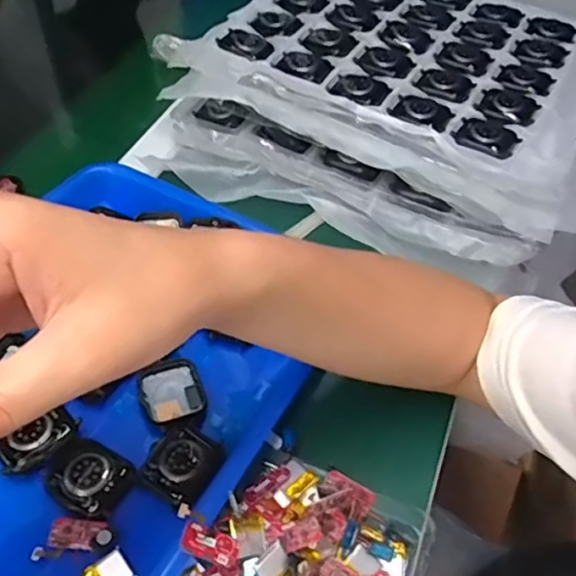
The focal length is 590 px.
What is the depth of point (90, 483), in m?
0.320
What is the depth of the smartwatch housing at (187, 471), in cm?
33.5
